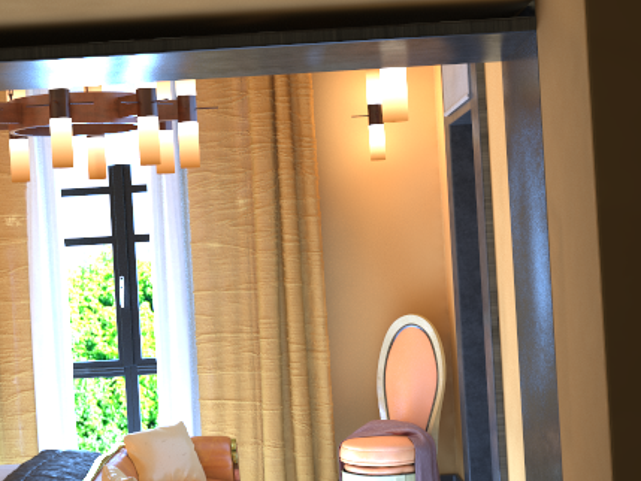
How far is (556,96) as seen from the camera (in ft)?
10.8

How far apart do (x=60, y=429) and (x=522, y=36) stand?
4.83 m

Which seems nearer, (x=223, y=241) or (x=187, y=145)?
(x=187, y=145)

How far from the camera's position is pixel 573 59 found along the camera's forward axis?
3.08m

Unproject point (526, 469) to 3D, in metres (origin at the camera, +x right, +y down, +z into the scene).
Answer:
(0.62, 0.69, 4.03)

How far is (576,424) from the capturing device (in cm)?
328

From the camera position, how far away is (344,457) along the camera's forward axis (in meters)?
7.17

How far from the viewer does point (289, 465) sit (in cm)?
758

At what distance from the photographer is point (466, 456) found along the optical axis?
6972 millimetres

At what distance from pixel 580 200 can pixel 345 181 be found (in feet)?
15.3

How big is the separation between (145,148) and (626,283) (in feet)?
9.53

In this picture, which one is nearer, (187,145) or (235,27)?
(235,27)

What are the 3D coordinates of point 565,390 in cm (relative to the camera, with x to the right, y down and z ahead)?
(62, 38, 339)

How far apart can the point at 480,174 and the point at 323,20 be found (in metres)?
2.39

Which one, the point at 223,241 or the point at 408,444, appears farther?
the point at 223,241

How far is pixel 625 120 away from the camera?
294 cm

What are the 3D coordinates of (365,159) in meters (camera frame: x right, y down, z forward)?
(0.26, -0.47, 7.74)

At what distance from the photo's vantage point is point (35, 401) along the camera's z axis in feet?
24.8

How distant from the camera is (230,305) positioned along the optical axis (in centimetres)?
758

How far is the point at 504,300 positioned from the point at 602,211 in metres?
2.78

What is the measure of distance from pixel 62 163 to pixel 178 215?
2286 millimetres

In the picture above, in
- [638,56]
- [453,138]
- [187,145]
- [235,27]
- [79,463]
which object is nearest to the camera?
[638,56]

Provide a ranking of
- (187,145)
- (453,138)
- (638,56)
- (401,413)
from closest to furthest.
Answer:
(638,56) → (187,145) → (453,138) → (401,413)
